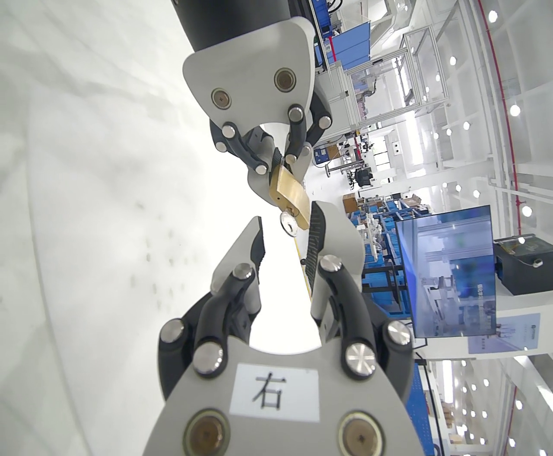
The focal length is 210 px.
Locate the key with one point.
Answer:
[287, 225]

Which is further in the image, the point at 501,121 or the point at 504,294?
the point at 501,121

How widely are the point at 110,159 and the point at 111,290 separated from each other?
11.5 centimetres

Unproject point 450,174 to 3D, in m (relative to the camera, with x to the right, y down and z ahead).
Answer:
(4.544, -1.123, 5.365)

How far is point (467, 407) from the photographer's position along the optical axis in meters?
4.961

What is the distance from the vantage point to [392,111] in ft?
8.474

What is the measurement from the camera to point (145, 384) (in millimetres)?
166

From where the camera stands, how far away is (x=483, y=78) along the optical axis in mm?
4302

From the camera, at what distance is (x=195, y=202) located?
25.5 centimetres

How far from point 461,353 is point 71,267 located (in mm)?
3008

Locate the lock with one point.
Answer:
(291,192)

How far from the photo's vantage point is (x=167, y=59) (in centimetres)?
25.2

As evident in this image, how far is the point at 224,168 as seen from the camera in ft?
1.043

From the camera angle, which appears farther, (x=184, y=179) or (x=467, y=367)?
(x=467, y=367)

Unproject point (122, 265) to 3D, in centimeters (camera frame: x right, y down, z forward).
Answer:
(-13.7, 4.3, 17.1)

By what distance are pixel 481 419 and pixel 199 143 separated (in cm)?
934.2

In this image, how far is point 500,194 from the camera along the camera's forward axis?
454.1 cm

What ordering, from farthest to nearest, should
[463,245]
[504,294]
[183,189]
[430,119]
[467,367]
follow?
1. [430,119]
2. [467,367]
3. [504,294]
4. [463,245]
5. [183,189]

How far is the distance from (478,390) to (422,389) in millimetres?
5185
